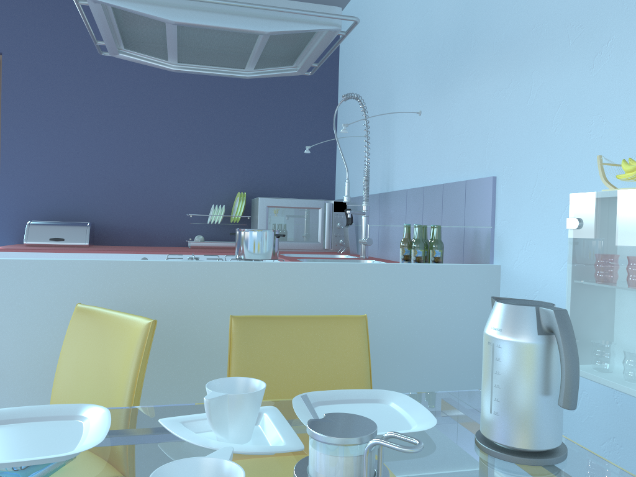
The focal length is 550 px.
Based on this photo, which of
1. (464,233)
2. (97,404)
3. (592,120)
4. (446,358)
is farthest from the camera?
(464,233)

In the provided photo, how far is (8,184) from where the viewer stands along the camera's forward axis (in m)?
3.56

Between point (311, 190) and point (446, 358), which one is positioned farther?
point (311, 190)

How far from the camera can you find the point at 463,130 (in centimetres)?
225

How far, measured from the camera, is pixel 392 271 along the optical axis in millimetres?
1870

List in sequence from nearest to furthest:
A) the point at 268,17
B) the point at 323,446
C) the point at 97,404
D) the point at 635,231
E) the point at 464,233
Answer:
the point at 323,446
the point at 635,231
the point at 97,404
the point at 268,17
the point at 464,233

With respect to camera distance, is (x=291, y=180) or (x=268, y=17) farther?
(x=291, y=180)

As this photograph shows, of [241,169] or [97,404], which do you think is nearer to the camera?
[97,404]

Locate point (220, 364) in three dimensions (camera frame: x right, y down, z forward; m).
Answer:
(-0.31, 0.40, 1.74)

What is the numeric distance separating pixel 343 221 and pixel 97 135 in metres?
1.74

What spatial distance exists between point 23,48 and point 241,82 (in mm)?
1410

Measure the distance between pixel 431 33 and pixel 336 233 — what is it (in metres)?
1.52

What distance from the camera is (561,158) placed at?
1670mm

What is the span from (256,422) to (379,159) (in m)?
2.46

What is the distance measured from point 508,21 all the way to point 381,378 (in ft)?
4.37

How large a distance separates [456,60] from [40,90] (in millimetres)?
2715

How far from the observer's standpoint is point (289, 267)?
178cm

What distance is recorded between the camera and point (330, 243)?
3.69 metres

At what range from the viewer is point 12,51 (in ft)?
11.6

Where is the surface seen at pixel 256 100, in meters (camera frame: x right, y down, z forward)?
(-0.44, -0.99, 3.94)

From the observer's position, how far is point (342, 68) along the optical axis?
3.99 meters

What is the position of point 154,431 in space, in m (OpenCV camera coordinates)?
(-0.25, 0.30, 0.86)

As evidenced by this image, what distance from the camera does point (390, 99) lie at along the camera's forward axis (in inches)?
120
